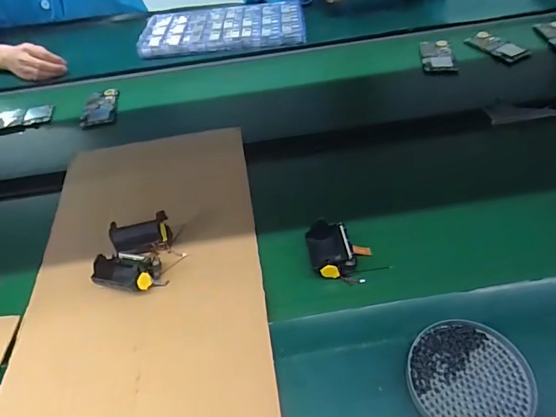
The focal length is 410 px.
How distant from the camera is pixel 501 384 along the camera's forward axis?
393 mm

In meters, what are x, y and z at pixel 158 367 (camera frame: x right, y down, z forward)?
(-0.130, 0.172, 0.441)

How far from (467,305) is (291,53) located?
66.3 cm

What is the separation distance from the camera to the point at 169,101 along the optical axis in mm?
874

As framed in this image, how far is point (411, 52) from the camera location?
87.6 cm

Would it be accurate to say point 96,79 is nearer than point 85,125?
No

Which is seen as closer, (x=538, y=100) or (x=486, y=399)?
(x=486, y=399)

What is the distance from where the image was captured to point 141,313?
49.2 centimetres

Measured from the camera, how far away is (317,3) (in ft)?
3.901

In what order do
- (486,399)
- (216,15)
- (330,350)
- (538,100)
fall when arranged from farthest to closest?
(216,15), (538,100), (330,350), (486,399)

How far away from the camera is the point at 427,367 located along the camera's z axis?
0.410 m

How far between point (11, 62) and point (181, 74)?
0.394 metres

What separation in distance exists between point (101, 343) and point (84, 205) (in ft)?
0.706

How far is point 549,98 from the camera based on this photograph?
71.8 cm

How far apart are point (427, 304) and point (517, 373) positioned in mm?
106

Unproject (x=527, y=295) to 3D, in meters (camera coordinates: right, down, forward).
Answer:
(0.334, 0.117, 0.545)

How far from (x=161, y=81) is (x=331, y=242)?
22.14 inches

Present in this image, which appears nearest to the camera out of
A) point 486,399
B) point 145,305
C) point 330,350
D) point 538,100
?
point 486,399

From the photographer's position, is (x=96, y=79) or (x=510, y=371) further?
(x=96, y=79)

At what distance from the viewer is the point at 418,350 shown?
419 mm

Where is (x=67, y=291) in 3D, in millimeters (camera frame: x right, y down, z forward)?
(-274, 108, 532)

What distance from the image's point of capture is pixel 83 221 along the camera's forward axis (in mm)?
586

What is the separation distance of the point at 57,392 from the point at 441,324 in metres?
0.418
